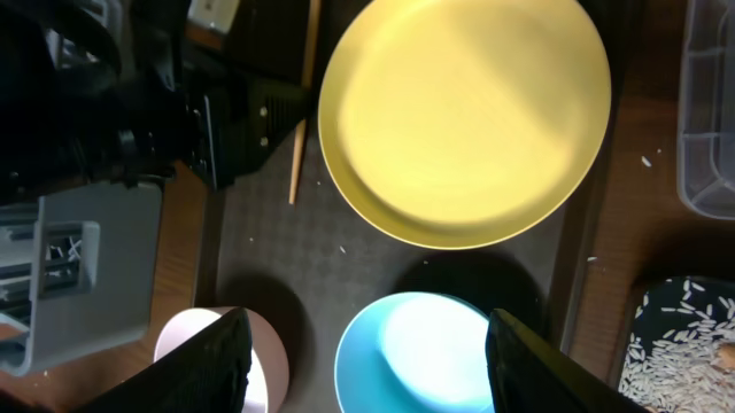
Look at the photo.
* **the yellow plate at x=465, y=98 lateral side relative to the gripper:** right
* **end effector approach distance the yellow plate:** 18.8cm
* **camera range to the light blue bowl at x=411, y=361:** 27.0cm
